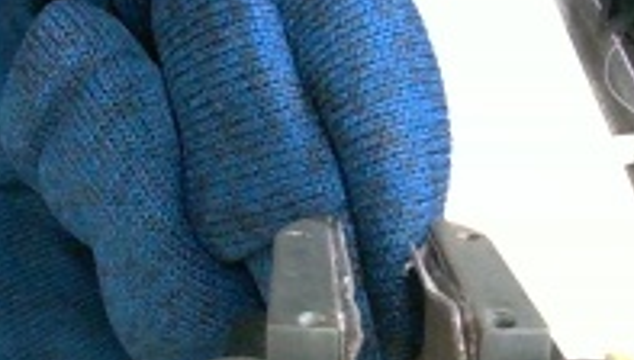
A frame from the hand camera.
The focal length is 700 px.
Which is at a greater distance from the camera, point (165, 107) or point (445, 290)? point (165, 107)
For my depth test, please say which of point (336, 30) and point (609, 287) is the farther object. point (609, 287)
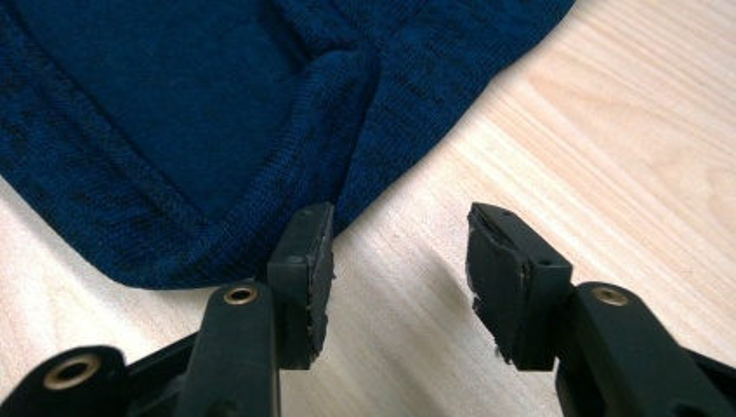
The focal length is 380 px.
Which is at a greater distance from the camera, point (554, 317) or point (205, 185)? point (205, 185)
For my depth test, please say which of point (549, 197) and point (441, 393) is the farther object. point (549, 197)
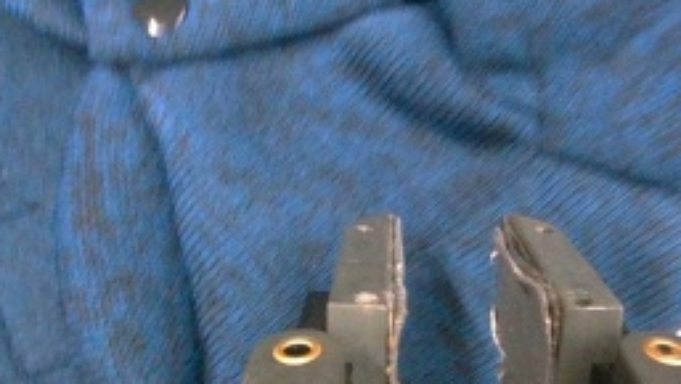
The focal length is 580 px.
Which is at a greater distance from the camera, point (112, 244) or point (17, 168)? point (17, 168)
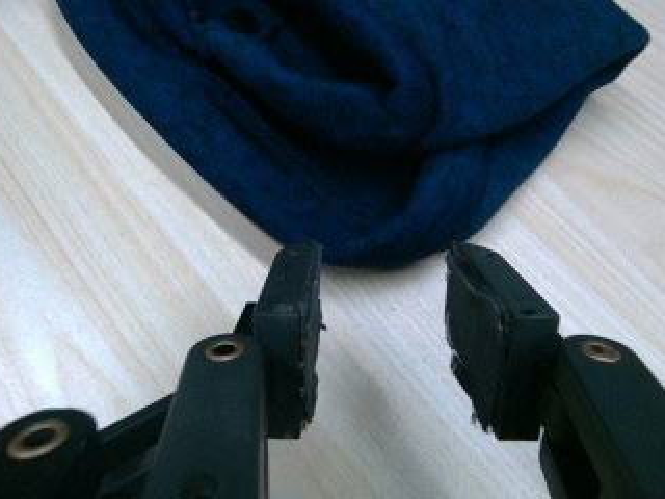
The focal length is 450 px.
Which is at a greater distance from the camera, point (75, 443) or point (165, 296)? point (165, 296)
